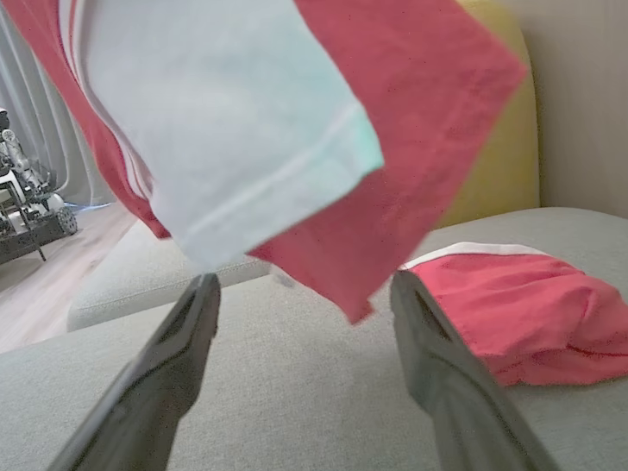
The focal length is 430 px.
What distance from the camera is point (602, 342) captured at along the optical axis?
0.290 meters

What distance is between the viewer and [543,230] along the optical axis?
1.753ft

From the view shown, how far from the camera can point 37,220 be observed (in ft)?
8.981

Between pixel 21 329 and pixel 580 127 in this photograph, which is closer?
pixel 580 127

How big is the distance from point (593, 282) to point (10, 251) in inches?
118.63

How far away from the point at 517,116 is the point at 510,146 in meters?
0.048

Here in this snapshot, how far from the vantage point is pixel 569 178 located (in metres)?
0.675

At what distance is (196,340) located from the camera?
0.303 feet

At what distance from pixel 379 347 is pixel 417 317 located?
29.0 cm

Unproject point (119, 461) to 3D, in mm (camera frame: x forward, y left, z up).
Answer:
(66, 30, -35)

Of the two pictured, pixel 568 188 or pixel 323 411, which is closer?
pixel 323 411

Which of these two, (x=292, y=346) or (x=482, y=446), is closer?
(x=482, y=446)

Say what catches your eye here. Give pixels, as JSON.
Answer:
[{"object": "garment", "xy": [229, 77]}]

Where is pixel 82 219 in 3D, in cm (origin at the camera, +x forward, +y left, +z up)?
(322.8, 179.2, 12.3)

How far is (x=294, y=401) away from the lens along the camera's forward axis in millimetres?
335

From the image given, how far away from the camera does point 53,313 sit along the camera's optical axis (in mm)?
1673

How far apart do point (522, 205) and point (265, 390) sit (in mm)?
562

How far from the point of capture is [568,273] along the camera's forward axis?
0.355 m
